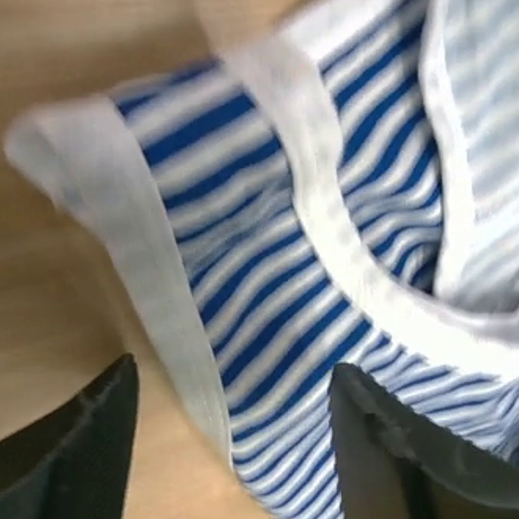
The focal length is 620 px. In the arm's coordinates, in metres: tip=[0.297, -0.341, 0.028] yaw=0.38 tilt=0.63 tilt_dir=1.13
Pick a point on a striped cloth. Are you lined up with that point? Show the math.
Striped cloth: at (404, 187)
Where the gripper would land if lowered straight down: (229, 364)
Gap right in the image ≈ 0.050 m
Gap up in the image ≈ 0.038 m
Image right, in the arm's axes = (cos(yaw), sin(yaw)) = (cos(0.38), sin(0.38)) = (0.929, 0.371)
Image up, in the arm's axes = (-sin(yaw), cos(yaw)) = (-0.371, 0.929)
Move = gap right · image right + gap up · image up = 0.050 · (0.929, 0.371) + 0.038 · (-0.371, 0.929) = (0.032, 0.054) m
Goal = tip + move = (0.297, -0.341) + (0.032, 0.054) = (0.329, -0.287) m
Distance to move = √(0.032² + 0.054²) = 0.063 m
Lined up (within 0.02 m)? 0.063 ≥ 0.02, so no
